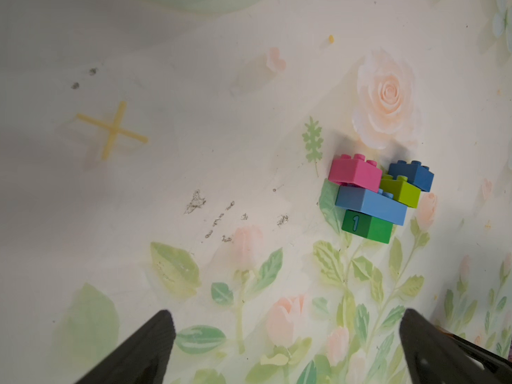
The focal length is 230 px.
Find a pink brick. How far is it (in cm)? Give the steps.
Pixel: (353, 171)
Endpoints: (331, 165), (381, 176)
Apparent size = √((381 − 331)² + (176 − 165)²) = 51 px
Real size ≈ 4.3 cm
Distance = focal length × real size / apparent size = 230 × 4.3 / 51 = 19.4 cm
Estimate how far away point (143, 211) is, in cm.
14.4
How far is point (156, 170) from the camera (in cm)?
14.5
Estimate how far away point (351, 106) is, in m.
0.221
